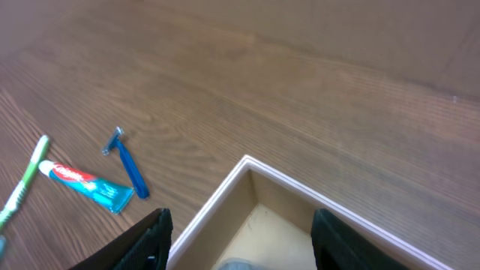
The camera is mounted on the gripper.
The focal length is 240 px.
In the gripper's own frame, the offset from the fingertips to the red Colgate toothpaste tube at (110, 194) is 15.9 cm left, 12.2 cm down and 16.9 cm forward.
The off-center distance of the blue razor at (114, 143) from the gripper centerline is 18.4 cm left.
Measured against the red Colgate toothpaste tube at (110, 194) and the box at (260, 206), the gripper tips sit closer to the box.
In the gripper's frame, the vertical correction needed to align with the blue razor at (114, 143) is 9.1 cm down.
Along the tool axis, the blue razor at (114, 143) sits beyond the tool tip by 24.7 cm.
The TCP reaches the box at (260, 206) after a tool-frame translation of 2.5 cm right, 11.7 cm down and 14.3 cm forward.
